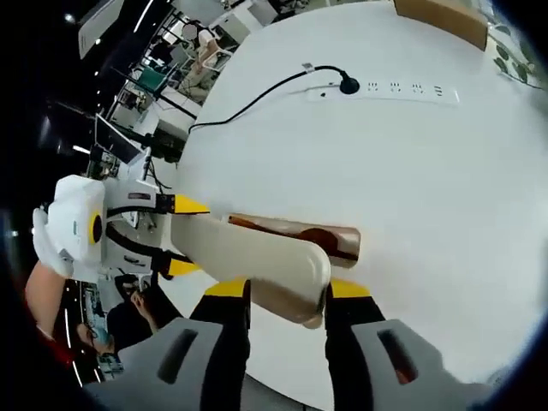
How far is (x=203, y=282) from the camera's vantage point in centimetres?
34.7

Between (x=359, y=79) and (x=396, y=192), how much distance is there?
0.726 feet

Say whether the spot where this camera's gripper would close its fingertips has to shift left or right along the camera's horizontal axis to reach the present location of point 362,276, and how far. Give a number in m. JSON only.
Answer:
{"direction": "right", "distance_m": 0.088}

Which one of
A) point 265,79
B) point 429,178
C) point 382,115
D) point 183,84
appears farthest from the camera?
point 183,84

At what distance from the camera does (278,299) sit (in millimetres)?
107

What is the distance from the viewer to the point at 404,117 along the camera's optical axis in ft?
0.676

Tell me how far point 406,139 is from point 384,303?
220mm

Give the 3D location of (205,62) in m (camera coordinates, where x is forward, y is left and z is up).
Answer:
(1.517, 0.920, 1.609)

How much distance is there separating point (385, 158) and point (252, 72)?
0.469m

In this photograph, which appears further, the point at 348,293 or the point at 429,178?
the point at 429,178

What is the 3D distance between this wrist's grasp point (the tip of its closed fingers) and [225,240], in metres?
0.069

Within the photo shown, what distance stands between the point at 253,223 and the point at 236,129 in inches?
9.39

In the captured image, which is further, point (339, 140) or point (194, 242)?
point (339, 140)

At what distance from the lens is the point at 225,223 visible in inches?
6.20

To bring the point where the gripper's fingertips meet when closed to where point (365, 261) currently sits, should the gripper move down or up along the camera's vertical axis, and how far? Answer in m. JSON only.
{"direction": "down", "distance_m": 0.021}

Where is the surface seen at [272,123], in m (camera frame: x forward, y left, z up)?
(0.339, 0.022, 0.153)

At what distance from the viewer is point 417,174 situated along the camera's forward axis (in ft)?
0.613

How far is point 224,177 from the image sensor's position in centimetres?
37.6

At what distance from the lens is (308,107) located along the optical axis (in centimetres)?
30.1

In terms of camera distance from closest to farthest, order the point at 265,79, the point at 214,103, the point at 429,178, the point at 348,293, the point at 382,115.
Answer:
the point at 348,293 < the point at 429,178 < the point at 382,115 < the point at 265,79 < the point at 214,103

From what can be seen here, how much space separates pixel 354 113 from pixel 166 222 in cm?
59.5

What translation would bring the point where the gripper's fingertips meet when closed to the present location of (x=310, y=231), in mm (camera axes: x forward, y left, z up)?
(107, -24, 14)

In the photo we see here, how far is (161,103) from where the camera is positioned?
4.781ft

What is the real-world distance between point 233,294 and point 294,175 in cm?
22.4

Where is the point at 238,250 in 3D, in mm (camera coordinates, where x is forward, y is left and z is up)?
(138, 36, -40)

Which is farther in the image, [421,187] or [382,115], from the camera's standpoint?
[382,115]

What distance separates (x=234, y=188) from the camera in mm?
351
